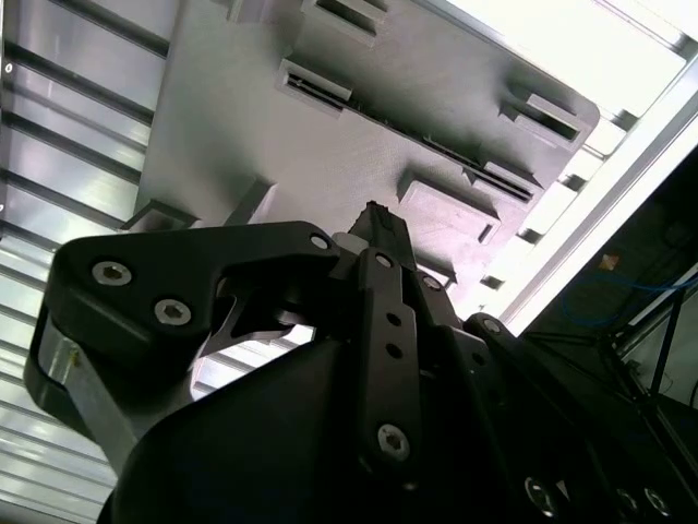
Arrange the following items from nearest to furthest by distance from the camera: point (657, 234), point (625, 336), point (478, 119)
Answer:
1. point (478, 119)
2. point (657, 234)
3. point (625, 336)

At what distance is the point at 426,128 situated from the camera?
232 mm

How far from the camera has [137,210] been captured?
270 mm

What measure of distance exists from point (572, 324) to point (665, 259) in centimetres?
29.2

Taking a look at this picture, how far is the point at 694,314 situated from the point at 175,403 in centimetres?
143.0

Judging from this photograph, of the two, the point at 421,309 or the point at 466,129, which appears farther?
the point at 466,129

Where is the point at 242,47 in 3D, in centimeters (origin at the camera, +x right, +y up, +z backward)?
(-5.3, 10.7, -21.7)

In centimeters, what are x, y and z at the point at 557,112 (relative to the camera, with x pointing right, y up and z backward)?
(9.8, 6.8, -20.0)

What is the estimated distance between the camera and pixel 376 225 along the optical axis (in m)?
0.152

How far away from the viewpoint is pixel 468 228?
0.822ft

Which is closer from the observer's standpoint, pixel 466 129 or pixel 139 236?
pixel 139 236

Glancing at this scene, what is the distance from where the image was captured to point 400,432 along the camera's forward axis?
0.069 meters

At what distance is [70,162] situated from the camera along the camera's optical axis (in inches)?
10.38

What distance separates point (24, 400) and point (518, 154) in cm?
45.2

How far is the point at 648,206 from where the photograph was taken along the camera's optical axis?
3.481 feet

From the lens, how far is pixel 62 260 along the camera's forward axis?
7.4cm

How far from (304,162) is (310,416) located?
0.192 metres
